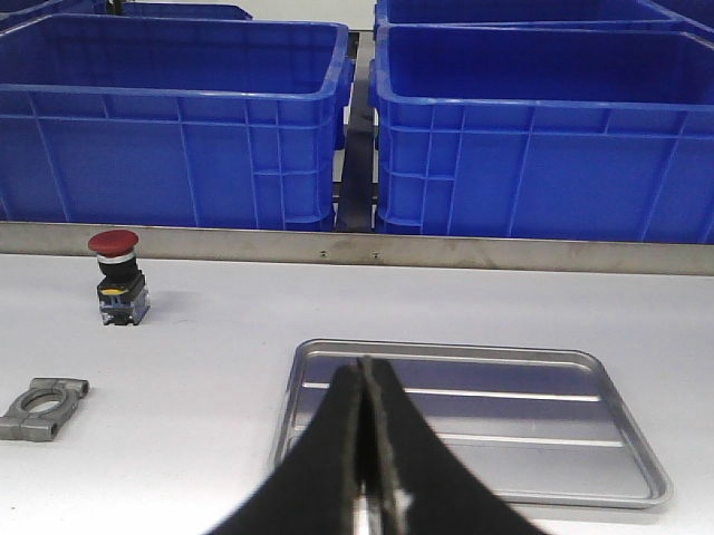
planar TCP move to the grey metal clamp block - Left 21.7 cm / down 15.4 cm.
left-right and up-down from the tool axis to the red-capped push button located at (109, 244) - Left 20.5 cm / down 8.0 cm.
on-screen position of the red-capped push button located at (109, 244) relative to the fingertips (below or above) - Above.
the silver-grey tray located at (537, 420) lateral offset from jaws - Right 12.1 cm.
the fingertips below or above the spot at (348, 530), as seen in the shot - Above.
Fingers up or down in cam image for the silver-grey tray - Down.
